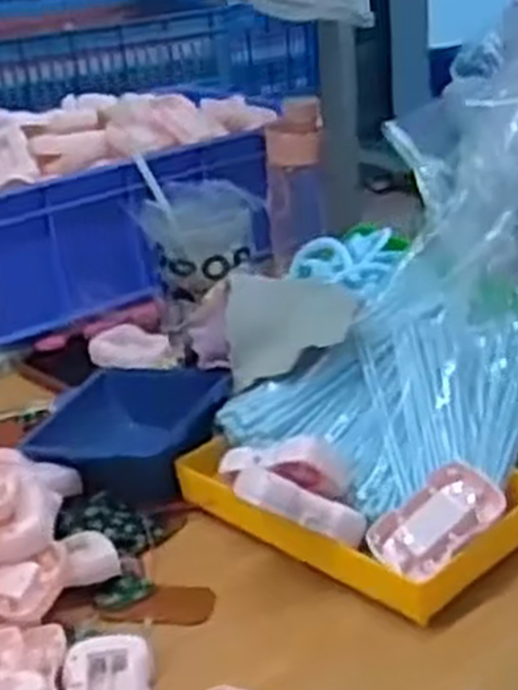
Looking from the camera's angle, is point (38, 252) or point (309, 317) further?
point (38, 252)

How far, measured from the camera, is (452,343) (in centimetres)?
75.9

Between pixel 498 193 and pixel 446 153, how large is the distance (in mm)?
58

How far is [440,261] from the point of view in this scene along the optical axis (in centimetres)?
83.2

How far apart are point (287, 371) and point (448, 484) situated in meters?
0.17

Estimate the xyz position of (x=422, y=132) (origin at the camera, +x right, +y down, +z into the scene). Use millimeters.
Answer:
(133, -170, 840)

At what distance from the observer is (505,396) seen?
2.460 ft

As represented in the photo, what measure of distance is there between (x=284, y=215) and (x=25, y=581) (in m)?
0.54

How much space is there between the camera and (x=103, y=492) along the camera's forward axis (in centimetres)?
80.7

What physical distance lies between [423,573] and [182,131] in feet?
2.10

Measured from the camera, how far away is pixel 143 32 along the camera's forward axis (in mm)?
2557

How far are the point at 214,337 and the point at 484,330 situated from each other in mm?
218

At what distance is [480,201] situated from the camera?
0.81m

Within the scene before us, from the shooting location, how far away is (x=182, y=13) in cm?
256.5

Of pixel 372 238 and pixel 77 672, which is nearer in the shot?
pixel 77 672

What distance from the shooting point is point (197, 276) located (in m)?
1.03

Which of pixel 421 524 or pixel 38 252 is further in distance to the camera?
pixel 38 252

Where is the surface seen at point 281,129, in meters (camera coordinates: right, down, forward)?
(0.024, -0.206, 1.022)

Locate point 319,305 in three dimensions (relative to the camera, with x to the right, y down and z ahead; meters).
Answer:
(0.048, -0.030, 0.804)

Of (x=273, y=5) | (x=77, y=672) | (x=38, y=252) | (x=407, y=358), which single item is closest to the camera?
(x=77, y=672)

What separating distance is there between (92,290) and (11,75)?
160.9cm

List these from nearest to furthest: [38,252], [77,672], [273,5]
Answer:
[77,672], [273,5], [38,252]

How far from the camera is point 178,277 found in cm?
102.8
